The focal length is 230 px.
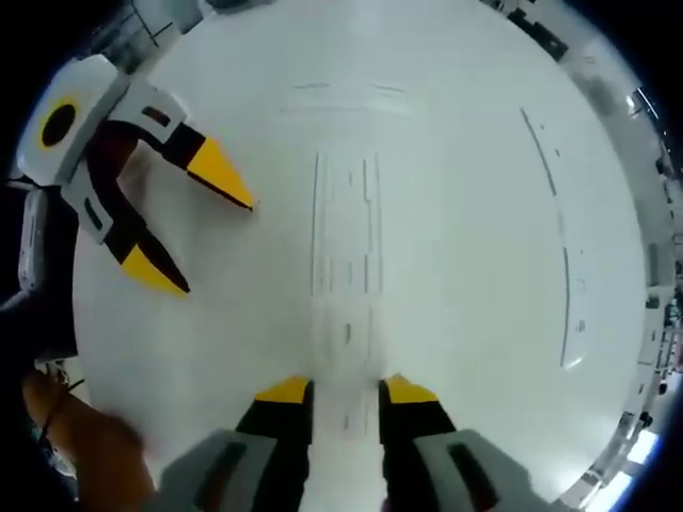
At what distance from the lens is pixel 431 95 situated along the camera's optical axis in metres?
0.146

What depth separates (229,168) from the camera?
10.3 centimetres

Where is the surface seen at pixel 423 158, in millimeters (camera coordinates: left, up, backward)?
(-56, 80, -139)

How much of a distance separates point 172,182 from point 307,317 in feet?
0.500

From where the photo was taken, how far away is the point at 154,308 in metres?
0.123

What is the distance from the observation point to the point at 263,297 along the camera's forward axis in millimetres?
127

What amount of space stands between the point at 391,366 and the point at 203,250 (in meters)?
0.141

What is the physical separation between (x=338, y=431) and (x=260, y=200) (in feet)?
0.519

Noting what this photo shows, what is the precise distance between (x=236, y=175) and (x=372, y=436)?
182 millimetres

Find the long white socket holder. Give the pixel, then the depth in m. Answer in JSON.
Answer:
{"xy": [344, 229], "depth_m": 0.132}

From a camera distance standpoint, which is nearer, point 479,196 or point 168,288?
point 168,288

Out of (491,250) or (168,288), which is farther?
(491,250)

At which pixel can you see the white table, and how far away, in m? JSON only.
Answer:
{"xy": [480, 352], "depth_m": 0.128}

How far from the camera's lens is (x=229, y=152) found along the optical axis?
0.135 m

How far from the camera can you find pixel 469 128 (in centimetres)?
14.4

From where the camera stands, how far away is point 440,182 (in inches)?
5.40

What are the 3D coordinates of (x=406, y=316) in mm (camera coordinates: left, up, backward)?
(-37, -26, -128)

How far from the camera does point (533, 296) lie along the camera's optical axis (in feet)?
0.435
